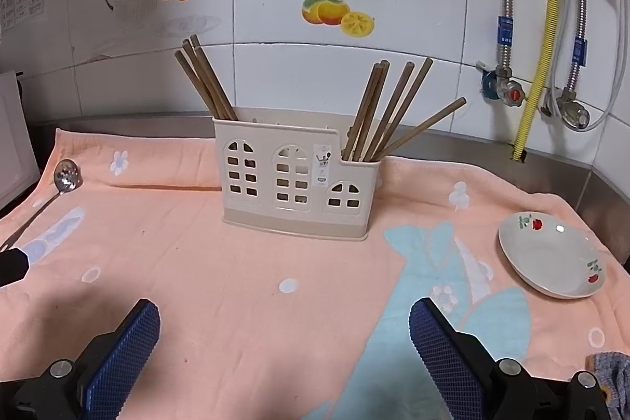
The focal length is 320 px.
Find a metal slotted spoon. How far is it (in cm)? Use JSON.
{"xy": [68, 173], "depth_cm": 49.2}
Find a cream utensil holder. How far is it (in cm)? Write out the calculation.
Location: (284, 175)
Edge pixels: (219, 167), (375, 180)
Apparent span = √((375 − 219)² + (180 − 167)²) = 157 px
Actual span ≈ 18.5 cm
Distance = focal length × actual span ÷ apparent span = 320 × 18.5 ÷ 157 = 37.7 cm
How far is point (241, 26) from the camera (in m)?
0.396
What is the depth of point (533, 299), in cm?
28.6
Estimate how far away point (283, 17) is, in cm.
38.0
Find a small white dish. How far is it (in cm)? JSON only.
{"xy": [547, 250], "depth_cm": 34.1}
